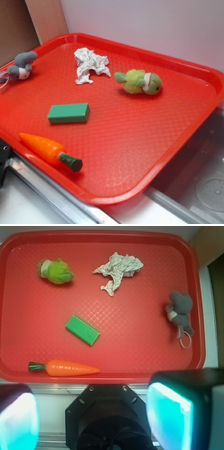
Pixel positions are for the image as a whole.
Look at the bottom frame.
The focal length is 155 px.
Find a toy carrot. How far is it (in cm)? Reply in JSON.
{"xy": [65, 368], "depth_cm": 27.6}
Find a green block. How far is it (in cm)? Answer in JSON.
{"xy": [83, 329], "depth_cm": 28.4}
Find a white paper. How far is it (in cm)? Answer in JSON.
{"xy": [118, 269], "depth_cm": 28.2}
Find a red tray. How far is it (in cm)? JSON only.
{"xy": [2, 296], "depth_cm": 30.0}
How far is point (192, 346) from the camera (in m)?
0.296
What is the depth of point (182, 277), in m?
0.308
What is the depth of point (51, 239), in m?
0.307
